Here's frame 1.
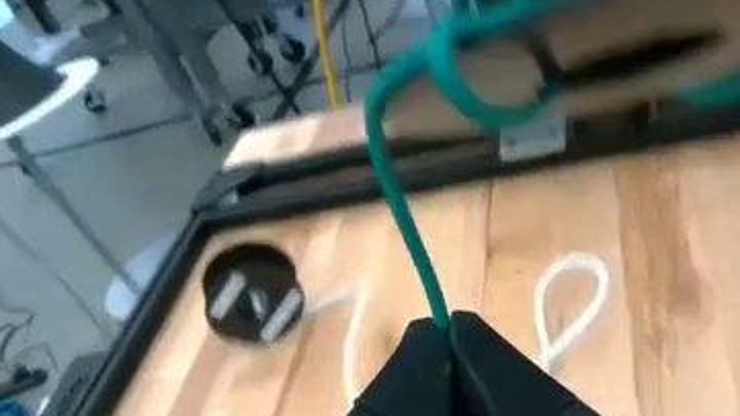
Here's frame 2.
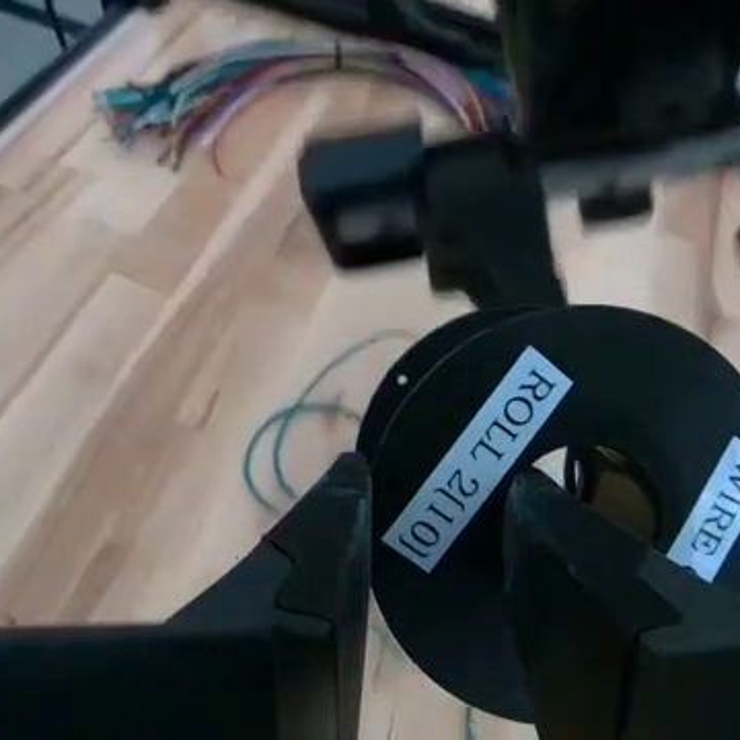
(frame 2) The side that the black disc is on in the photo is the right.
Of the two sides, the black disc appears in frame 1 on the left.
